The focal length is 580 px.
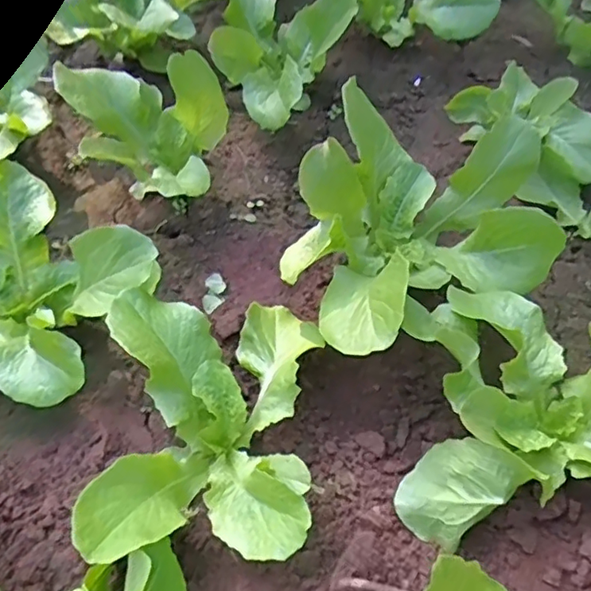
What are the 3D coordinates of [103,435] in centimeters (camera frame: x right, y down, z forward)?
(-20.7, 15.0, 62.1)

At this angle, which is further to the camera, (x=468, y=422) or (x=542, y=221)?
(x=542, y=221)

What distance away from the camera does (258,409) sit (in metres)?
0.583

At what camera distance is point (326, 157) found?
0.638 meters

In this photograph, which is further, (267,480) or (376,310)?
(376,310)

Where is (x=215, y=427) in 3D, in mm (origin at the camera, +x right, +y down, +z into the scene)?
(-79, 131, 576)

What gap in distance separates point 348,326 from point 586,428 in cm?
25.5

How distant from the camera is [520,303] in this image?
2.011 ft

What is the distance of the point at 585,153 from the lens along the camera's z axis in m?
0.803

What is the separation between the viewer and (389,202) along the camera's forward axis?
2.316 ft

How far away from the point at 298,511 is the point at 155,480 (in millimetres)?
127

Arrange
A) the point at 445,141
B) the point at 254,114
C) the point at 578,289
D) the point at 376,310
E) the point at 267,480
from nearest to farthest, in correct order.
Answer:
the point at 267,480 < the point at 376,310 < the point at 578,289 < the point at 254,114 < the point at 445,141

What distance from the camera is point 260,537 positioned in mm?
498

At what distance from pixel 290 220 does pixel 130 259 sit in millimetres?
261

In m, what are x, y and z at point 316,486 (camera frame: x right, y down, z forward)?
(0.021, 0.194, 0.590)

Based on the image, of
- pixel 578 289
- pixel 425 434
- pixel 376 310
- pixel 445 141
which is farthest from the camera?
pixel 445 141

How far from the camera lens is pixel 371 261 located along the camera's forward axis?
70.2 cm

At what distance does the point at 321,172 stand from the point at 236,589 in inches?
17.14

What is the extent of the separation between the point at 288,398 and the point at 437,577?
0.826 feet

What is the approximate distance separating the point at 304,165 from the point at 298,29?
0.355 metres

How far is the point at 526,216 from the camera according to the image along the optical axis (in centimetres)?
59.9

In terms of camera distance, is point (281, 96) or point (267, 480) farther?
point (281, 96)

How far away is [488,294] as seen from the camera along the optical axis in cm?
63.0
